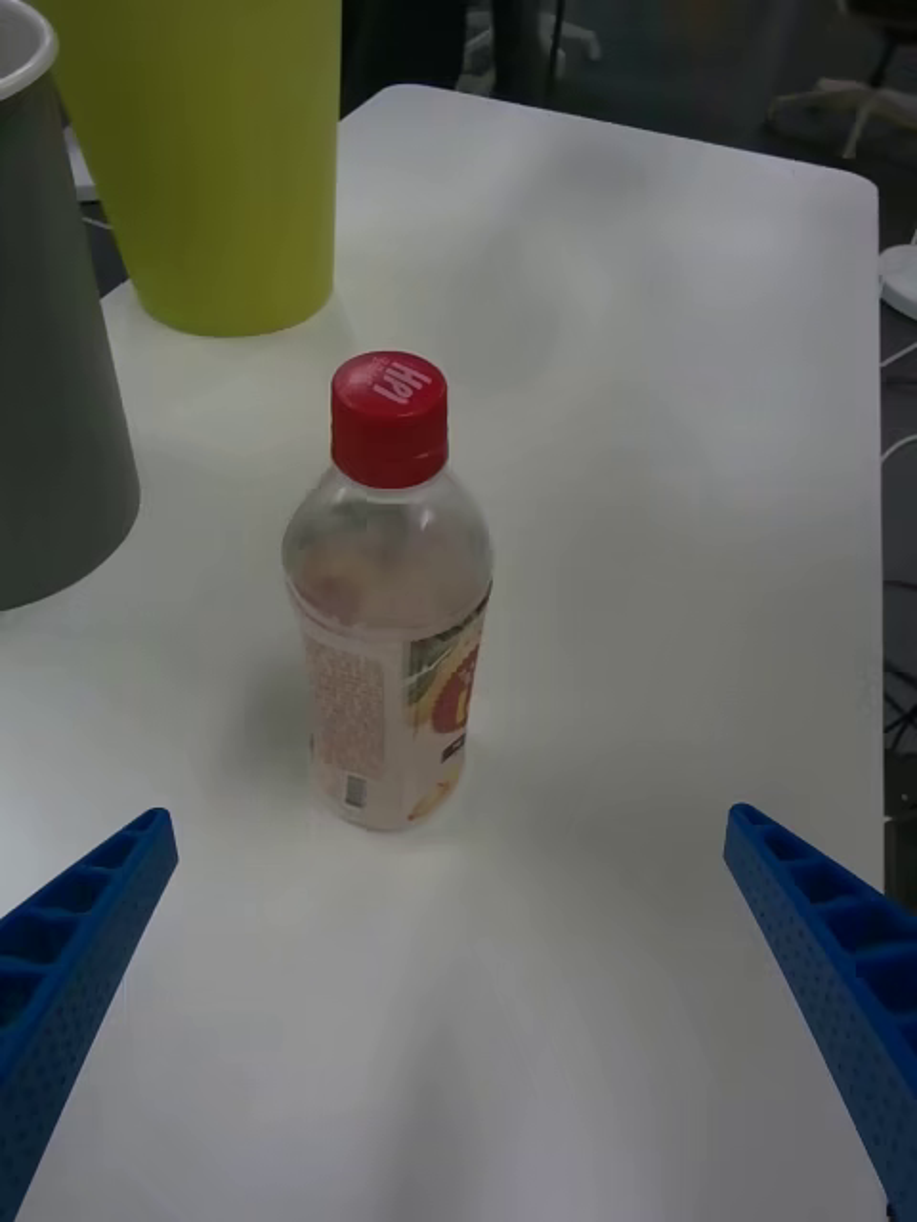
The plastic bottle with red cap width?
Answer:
6.2cm.
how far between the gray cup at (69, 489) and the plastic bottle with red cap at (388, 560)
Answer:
24.7cm.
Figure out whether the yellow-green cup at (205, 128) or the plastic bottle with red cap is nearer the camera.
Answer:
The plastic bottle with red cap.
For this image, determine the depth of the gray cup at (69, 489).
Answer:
38.1cm.
